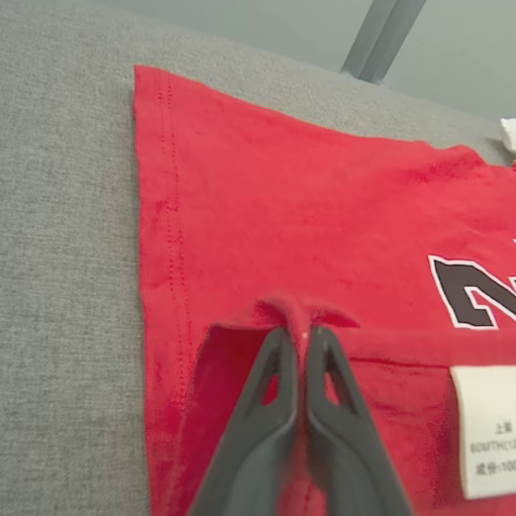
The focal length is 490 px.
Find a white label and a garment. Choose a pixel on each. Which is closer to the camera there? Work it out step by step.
White label: at (502, 435), depth ≈ 12.4 cm
Garment: at (471, 264), depth ≈ 26.5 cm
Compare the depths: 12.4 < 26.5
Answer: white label
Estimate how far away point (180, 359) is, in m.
0.169
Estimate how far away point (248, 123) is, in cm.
26.2
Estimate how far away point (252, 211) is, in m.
0.228
